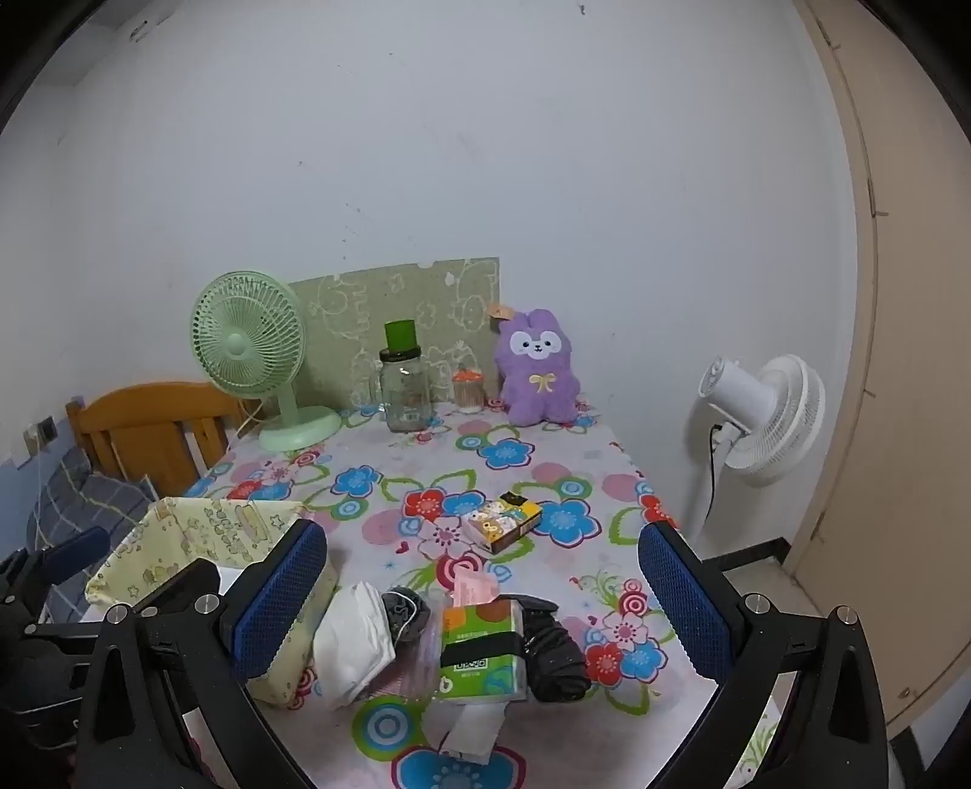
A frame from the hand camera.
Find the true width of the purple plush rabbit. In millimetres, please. ~121 millimetres.
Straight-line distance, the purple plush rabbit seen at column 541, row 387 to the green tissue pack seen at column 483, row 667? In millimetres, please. ~476 millimetres.
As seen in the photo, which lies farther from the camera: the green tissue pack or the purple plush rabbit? The purple plush rabbit.
